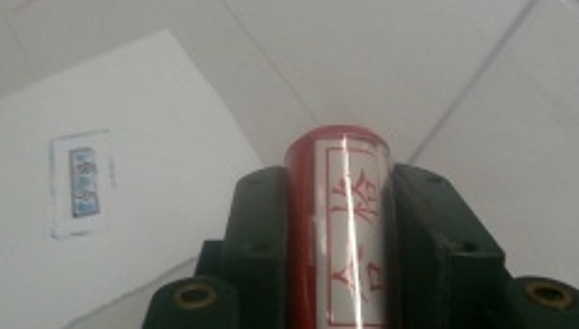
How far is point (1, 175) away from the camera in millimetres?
204

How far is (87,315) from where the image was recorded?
178mm

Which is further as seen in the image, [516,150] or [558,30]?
[558,30]

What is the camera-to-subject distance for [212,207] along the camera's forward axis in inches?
7.84

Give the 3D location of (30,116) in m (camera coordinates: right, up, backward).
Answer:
(-0.106, 0.020, -0.219)

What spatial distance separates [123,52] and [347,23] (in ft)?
0.34

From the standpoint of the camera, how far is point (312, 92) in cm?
22.9

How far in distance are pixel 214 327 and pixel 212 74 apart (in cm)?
18.0

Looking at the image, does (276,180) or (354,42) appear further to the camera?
(354,42)

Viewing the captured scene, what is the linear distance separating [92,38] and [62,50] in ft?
0.05

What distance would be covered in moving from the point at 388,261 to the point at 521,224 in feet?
0.42

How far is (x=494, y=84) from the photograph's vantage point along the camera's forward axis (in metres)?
0.23

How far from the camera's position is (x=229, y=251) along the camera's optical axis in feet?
0.26

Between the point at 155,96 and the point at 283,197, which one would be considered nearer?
the point at 283,197

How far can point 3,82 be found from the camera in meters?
0.23

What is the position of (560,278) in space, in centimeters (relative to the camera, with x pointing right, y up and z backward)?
(9.7, -4.1, -18.8)

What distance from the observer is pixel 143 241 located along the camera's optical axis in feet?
0.63
